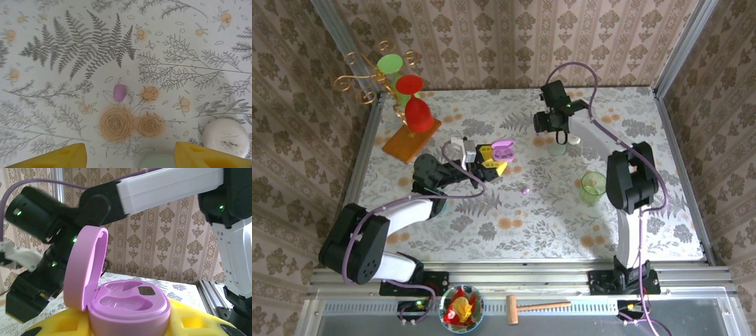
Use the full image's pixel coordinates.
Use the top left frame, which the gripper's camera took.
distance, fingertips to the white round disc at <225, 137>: 13.7 centimetres
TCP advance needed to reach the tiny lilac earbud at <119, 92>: 10.8 centimetres
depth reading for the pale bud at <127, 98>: 20.8 centimetres
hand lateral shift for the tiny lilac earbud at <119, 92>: 1.1 centimetres left
